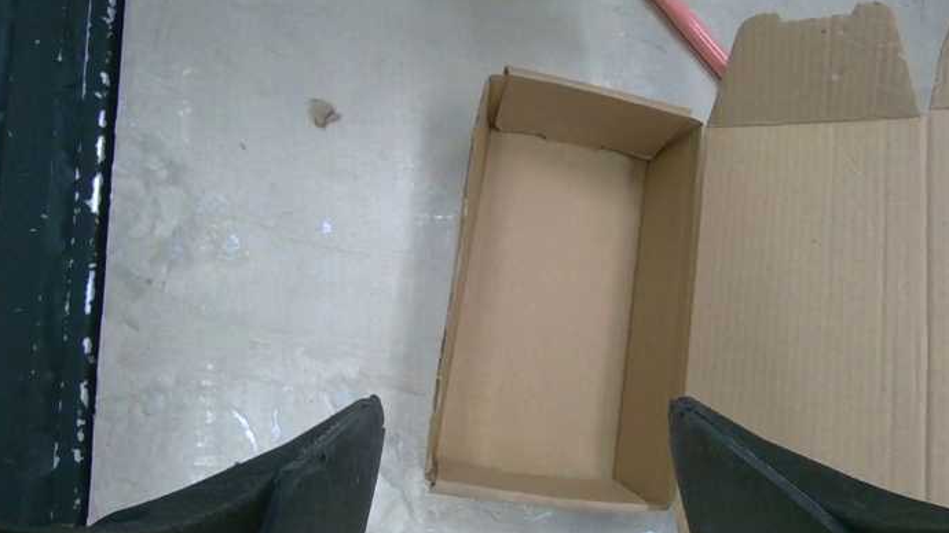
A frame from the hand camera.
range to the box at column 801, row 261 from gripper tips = 15.6 cm.
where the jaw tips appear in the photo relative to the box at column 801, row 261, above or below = Below.
